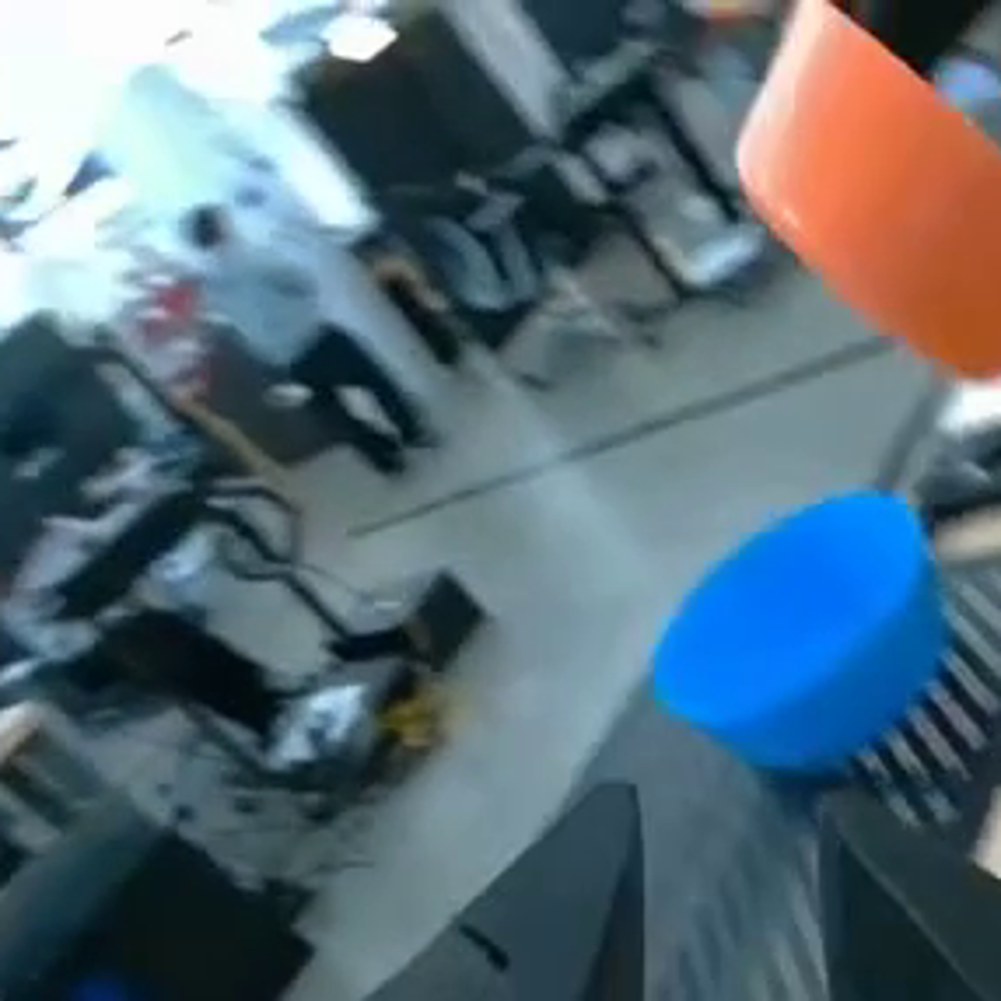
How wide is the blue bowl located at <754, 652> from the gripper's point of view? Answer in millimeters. 106 mm.
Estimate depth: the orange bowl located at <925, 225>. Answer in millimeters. 258 mm.
